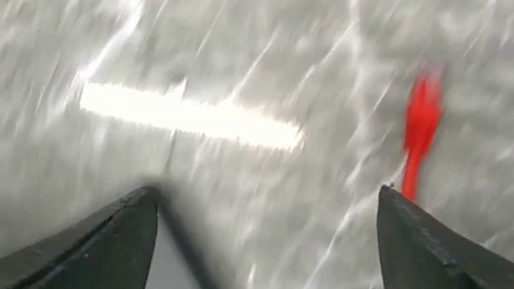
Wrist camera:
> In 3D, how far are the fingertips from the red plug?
105 mm.
